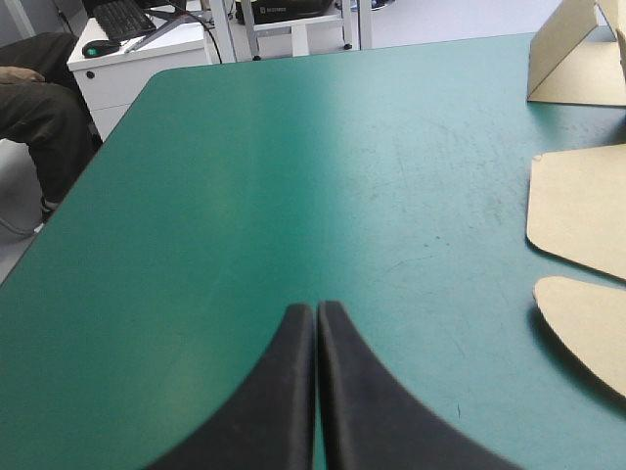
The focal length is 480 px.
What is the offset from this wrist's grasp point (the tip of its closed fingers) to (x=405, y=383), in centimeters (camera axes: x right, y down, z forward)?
(5.4, 6.8, 15.9)

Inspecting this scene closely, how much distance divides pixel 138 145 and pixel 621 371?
18.99 inches

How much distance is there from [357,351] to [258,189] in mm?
364

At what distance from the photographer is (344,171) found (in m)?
0.451

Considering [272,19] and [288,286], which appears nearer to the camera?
[288,286]

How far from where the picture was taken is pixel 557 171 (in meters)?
0.414

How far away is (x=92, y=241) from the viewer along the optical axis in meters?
0.418

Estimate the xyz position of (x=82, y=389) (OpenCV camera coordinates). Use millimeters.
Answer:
(-141, 111, 304)

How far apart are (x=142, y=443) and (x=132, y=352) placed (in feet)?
0.212

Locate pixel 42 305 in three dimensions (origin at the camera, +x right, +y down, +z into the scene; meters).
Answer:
(-0.199, 0.071, 0.365)

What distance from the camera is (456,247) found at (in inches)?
14.13

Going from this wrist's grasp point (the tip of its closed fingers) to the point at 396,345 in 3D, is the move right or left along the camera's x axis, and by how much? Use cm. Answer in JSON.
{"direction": "right", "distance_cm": 5.2}

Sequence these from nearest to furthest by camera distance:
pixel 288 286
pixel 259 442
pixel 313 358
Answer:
pixel 259 442, pixel 313 358, pixel 288 286

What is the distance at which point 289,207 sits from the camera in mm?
421

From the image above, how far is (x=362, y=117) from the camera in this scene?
20.76 inches

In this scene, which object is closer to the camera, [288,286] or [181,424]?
[181,424]

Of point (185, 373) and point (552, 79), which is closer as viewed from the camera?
point (185, 373)

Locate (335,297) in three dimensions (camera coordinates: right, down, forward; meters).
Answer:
(0.019, 0.060, 0.335)

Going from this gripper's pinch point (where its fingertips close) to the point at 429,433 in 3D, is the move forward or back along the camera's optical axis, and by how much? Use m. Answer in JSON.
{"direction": "back", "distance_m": 0.055}

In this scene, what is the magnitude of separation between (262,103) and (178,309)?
0.316 m

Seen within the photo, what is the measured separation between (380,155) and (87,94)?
1.211 metres

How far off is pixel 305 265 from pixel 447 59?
38.7cm

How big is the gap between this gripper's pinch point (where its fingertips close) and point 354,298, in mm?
216

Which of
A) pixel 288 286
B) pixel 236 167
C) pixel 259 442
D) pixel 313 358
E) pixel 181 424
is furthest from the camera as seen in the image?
pixel 236 167

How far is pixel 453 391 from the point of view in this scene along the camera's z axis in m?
0.272

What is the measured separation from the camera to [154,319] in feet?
1.115

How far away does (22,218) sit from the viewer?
68.57 inches
